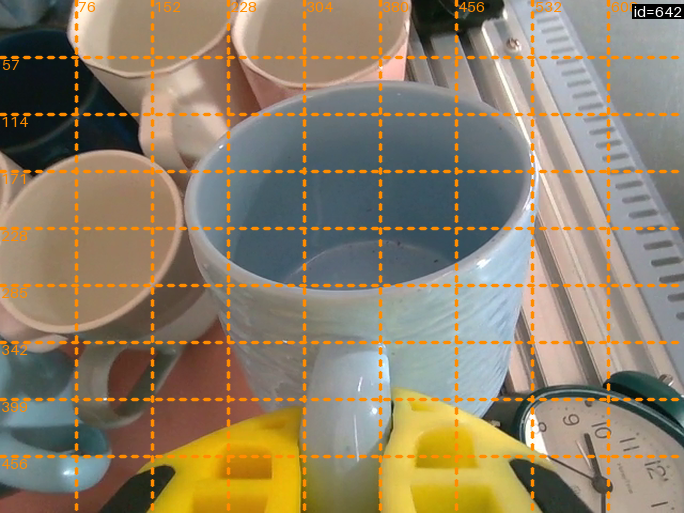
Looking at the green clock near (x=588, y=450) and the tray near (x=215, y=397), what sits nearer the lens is the green clock.
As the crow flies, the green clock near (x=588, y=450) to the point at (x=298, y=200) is 16.7 centimeters.
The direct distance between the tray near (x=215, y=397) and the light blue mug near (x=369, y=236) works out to 14.1 centimeters.
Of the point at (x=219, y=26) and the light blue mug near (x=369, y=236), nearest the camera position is the light blue mug near (x=369, y=236).
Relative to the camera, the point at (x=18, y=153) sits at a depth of 20.7 centimeters.
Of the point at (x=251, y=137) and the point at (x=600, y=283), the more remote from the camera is the point at (x=600, y=283).
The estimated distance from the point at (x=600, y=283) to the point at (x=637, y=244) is 3.8 centimeters.
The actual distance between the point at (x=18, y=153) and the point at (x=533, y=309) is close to 29.0 centimeters.
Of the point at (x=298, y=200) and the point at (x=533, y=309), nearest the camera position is the point at (x=298, y=200).
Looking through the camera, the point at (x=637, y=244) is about 25.8 centimeters away.
